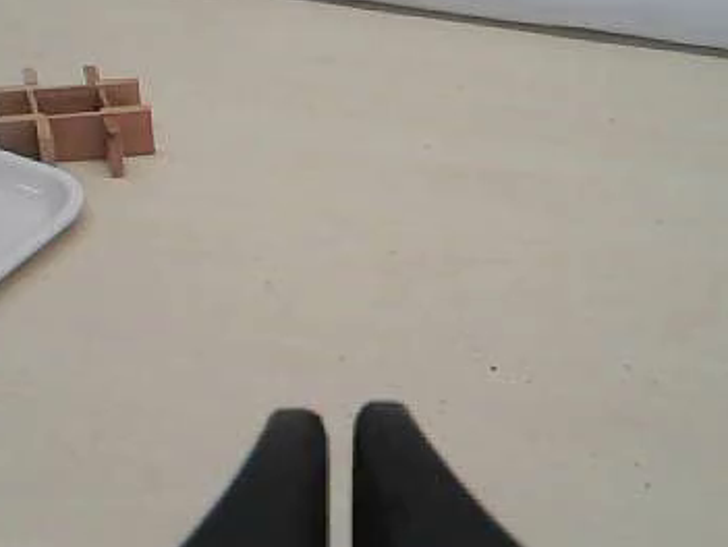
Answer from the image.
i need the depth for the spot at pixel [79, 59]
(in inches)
23.1 inches.
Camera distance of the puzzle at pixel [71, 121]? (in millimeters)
488 millimeters.
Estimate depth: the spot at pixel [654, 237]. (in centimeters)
48.7 centimeters.
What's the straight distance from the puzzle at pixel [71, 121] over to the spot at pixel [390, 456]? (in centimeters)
42.3 centimeters.
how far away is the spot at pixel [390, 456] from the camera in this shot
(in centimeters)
10.1 centimeters.
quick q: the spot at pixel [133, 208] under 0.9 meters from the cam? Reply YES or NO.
YES.
